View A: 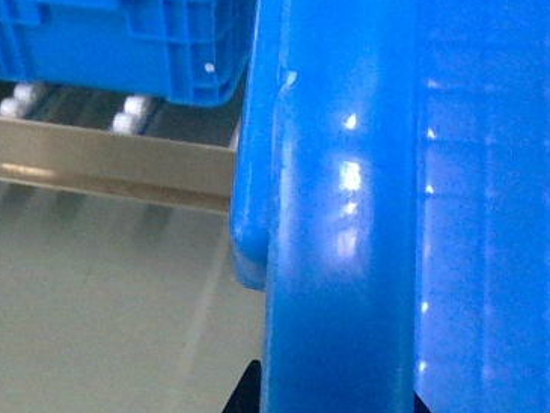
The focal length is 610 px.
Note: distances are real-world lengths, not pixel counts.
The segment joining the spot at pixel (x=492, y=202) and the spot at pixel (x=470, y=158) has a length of 19 mm.
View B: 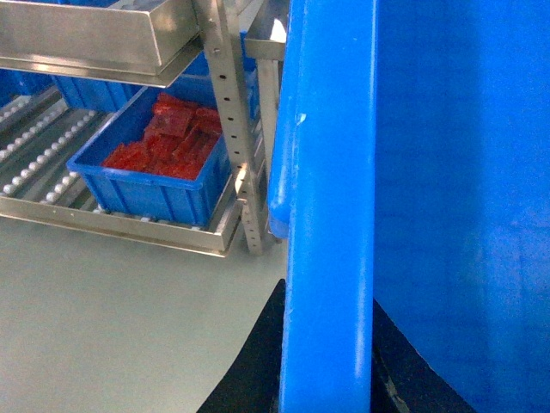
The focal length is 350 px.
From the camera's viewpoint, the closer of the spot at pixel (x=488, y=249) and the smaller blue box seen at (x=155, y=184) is the spot at pixel (x=488, y=249).
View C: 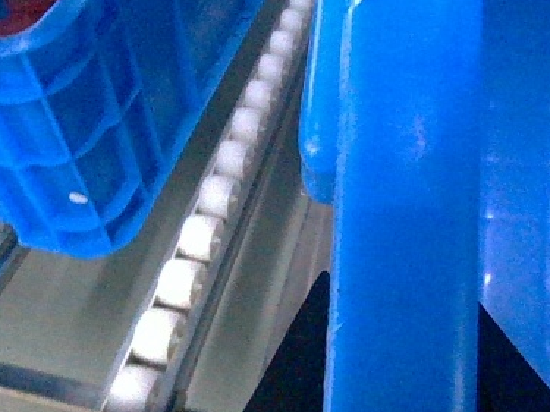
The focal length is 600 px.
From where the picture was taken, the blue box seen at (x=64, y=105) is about 308 mm away.
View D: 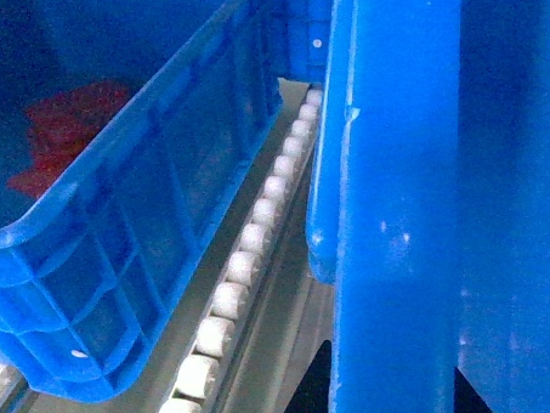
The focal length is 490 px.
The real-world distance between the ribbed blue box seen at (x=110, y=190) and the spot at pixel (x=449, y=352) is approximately 279 mm.
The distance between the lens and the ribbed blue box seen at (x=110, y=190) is 311 mm.
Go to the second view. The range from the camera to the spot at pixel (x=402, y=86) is 235 mm.
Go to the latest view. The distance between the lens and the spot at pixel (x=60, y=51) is 698 mm.
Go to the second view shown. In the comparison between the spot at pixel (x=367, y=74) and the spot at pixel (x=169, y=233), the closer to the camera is the spot at pixel (x=367, y=74).
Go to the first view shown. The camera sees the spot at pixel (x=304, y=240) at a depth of 68 mm.
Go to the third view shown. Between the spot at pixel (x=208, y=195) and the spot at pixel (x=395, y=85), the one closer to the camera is the spot at pixel (x=395, y=85).
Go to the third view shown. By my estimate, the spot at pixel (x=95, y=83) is 324 mm from the camera.
